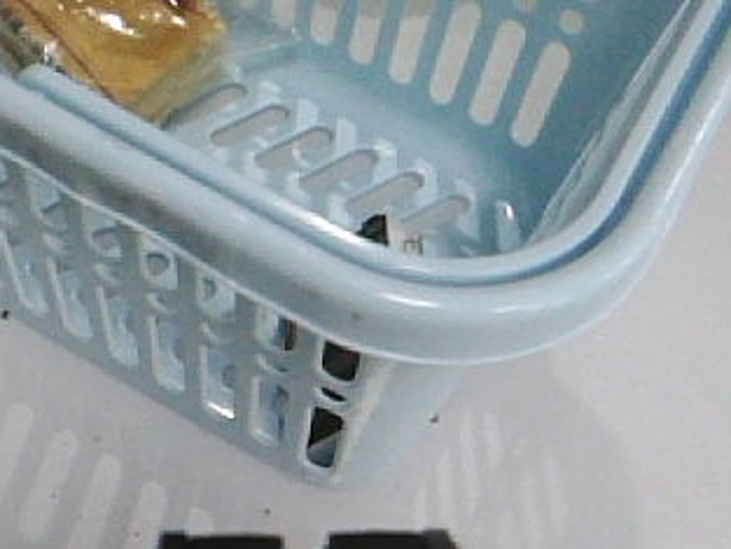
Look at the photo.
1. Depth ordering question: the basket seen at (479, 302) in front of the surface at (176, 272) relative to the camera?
yes
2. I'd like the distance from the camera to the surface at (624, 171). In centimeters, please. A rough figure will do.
I'd say 27 centimeters.
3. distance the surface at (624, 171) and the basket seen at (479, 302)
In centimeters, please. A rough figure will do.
About 5 centimeters.
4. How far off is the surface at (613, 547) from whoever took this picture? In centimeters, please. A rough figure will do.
42 centimeters or so.
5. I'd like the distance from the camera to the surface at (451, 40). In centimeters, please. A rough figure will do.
Close to 49 centimeters.
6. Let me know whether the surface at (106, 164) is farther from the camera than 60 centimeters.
no
